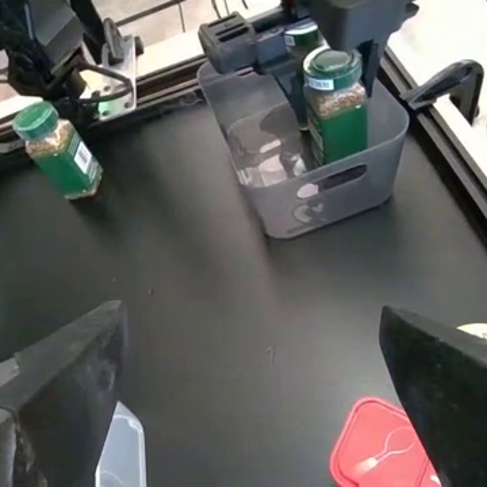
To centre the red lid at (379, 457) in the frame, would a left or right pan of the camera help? right
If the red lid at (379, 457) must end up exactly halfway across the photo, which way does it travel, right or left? left
